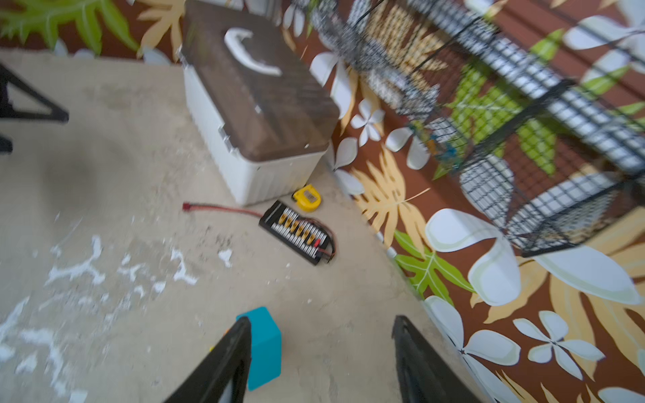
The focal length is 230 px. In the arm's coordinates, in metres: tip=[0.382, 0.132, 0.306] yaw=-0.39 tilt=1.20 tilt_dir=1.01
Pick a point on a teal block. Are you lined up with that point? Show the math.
Teal block: at (265, 370)
Spot straight below the gripper: (255, 368)
Error right in the picture ~ 0.011 m
Error up in the picture ~ 0.000 m
Picture right, in the arm's axes = (cos(yaw), sin(yaw)) = (cos(-0.39), sin(-0.39)) = (0.925, -0.380)
Picture up, in the arm's axes = (-sin(yaw), cos(yaw)) = (0.380, 0.925)
Move = error right * picture right + error up * picture up = 0.011 * (0.925, -0.380) + 0.000 * (0.380, 0.925) = (0.010, -0.004) m
Target = tip + move = (0.382, 0.132) + (0.010, -0.004) = (0.392, 0.128) m
Distance to move = sqrt(0.010**2 + (-0.004)**2) = 0.011 m
Lined up (within 0.02 m)? 0.011 < 0.02, so yes
